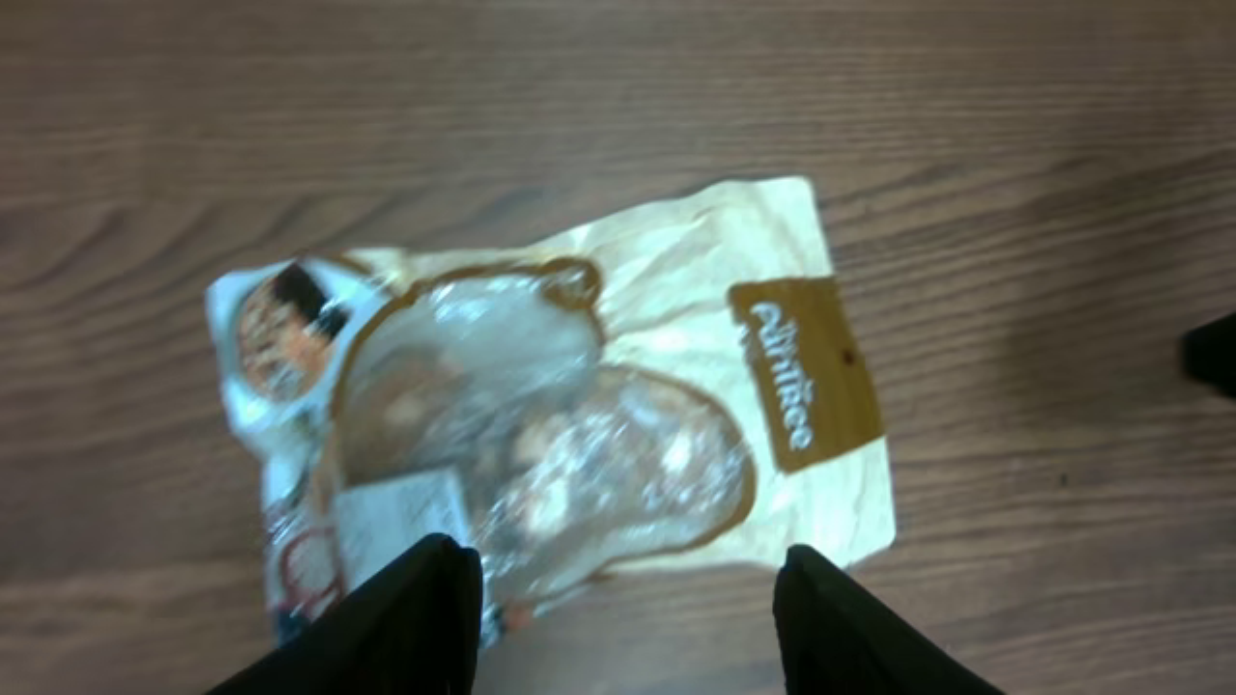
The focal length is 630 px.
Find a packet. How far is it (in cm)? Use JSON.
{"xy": [582, 398], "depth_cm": 23.7}
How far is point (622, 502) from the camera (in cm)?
23.5
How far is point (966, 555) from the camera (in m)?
0.26
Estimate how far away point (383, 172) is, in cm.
23.4
